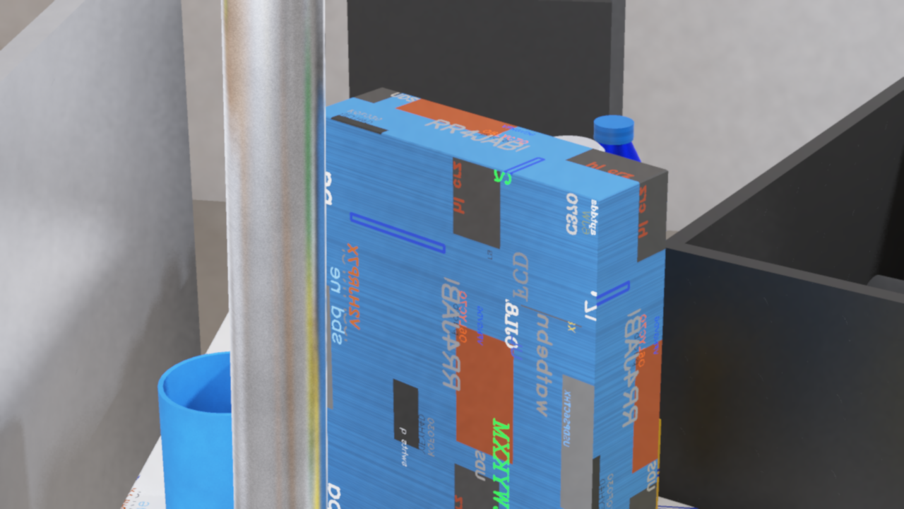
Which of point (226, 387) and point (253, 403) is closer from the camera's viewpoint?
point (253, 403)

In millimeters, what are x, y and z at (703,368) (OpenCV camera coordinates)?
(152, 69, 1288)

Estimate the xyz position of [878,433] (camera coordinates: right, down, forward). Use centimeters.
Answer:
(24.8, 10.4, 123.5)

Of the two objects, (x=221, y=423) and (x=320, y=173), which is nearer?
(x=320, y=173)

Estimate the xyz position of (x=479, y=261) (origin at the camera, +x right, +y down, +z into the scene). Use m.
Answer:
(0.014, 0.003, 1.090)

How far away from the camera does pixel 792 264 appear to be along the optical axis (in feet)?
4.706

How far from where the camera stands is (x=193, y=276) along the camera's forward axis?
1.754 meters

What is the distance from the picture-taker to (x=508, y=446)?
1117 millimetres

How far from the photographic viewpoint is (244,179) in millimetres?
924

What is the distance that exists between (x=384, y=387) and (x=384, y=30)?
1.428 metres

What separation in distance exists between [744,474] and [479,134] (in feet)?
1.044

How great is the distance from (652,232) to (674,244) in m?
0.217

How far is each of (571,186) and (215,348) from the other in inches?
22.14

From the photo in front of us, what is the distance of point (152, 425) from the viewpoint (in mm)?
1646

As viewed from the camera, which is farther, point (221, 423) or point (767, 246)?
point (767, 246)

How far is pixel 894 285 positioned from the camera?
1.486 metres

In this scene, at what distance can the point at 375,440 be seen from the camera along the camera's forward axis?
119.0cm

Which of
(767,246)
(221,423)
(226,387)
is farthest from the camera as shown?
(767,246)

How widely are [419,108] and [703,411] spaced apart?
0.287m

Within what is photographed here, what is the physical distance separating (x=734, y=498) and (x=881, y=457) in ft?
0.352

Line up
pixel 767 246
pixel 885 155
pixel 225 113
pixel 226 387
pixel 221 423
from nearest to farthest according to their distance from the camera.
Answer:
pixel 225 113 → pixel 221 423 → pixel 226 387 → pixel 767 246 → pixel 885 155

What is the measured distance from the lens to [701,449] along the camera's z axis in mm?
1309

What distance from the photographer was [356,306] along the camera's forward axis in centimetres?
116.7
